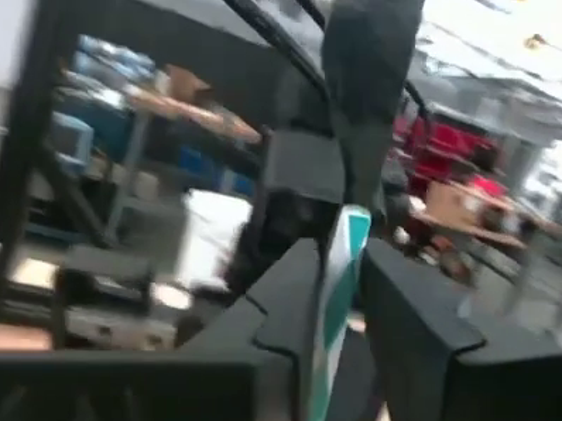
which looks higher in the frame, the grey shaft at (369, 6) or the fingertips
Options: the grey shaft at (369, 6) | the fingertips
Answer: the grey shaft at (369, 6)
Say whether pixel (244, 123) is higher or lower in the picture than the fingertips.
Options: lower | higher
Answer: higher
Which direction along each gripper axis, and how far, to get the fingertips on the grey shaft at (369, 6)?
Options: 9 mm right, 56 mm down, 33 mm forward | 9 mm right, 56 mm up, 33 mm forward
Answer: 9 mm right, 56 mm up, 33 mm forward
